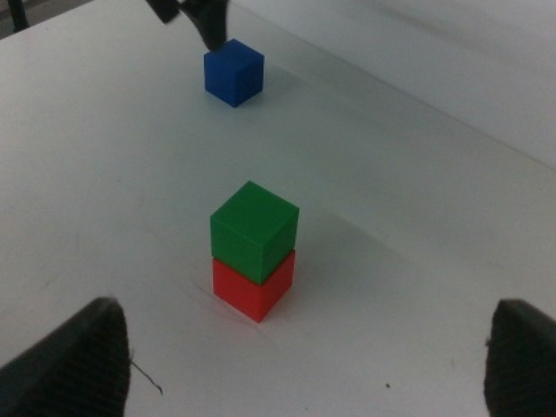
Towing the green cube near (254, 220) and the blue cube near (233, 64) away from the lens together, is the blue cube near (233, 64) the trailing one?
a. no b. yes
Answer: a
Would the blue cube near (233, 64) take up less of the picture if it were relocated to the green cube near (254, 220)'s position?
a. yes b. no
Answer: b
